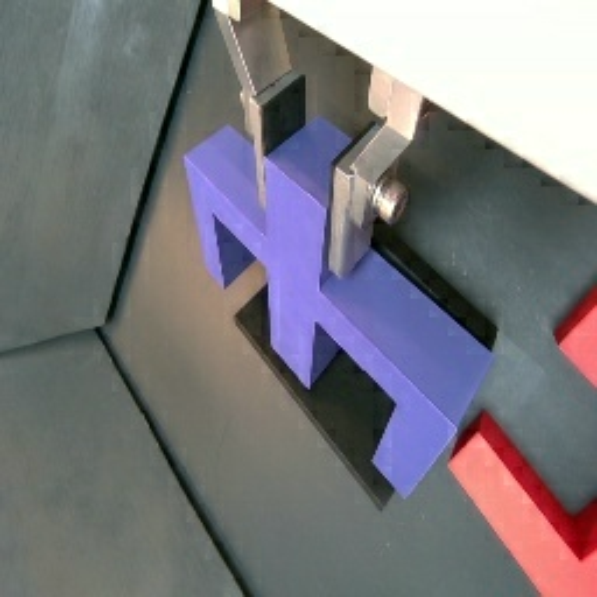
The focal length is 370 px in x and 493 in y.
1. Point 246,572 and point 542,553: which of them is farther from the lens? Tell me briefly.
Looks like point 246,572.
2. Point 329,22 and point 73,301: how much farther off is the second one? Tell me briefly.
Depth difference is 26.5 cm.
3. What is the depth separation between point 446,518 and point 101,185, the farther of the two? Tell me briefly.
10.6 cm, approximately.
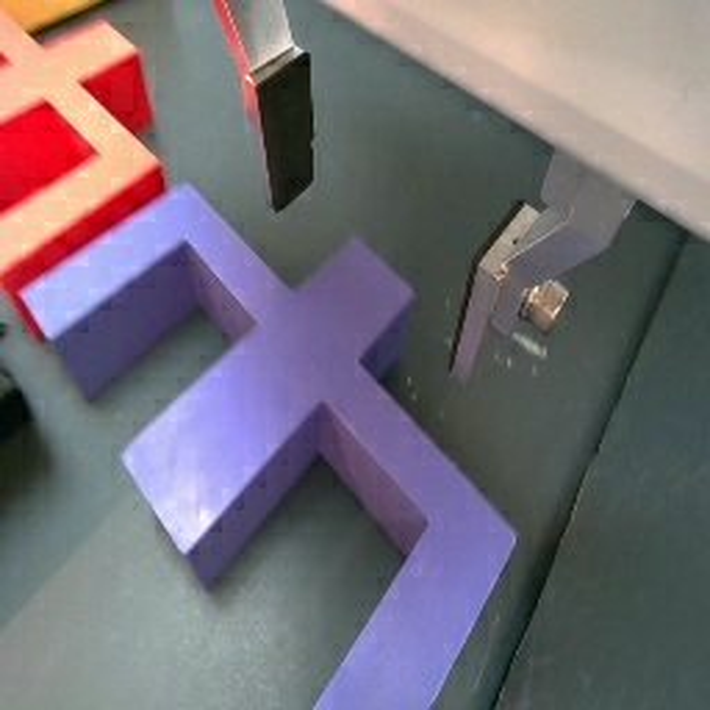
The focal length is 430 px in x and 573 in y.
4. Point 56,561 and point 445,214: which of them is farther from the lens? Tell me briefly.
Looks like point 445,214.
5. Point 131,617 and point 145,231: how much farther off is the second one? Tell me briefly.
Depth difference is 3.0 cm.
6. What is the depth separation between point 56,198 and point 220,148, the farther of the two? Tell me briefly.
7.0 cm, approximately.
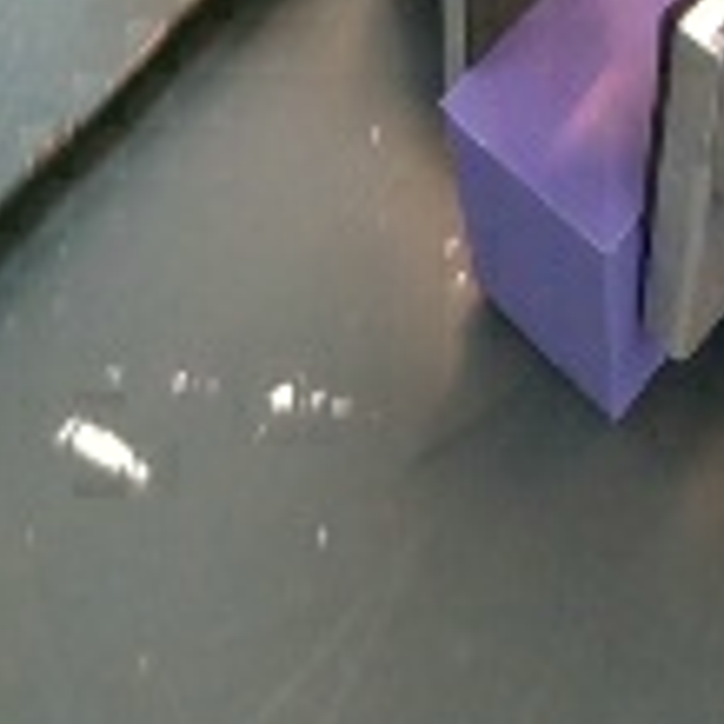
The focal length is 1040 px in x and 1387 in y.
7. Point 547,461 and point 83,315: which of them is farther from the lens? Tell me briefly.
Looks like point 83,315.
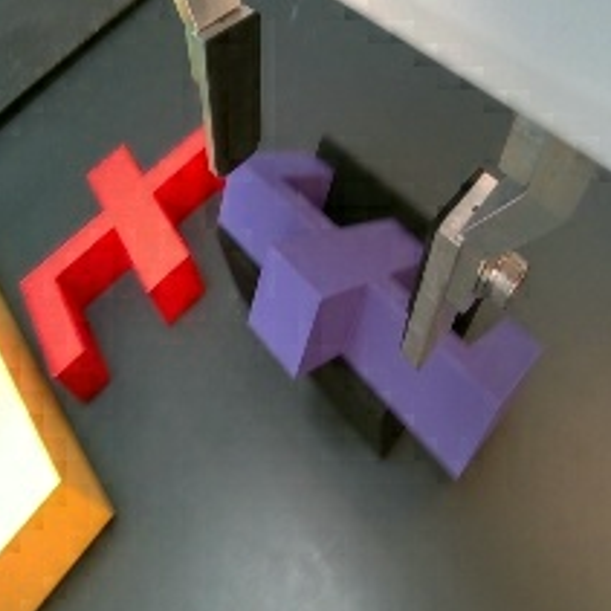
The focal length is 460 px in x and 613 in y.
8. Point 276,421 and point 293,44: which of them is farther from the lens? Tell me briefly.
Looks like point 293,44.
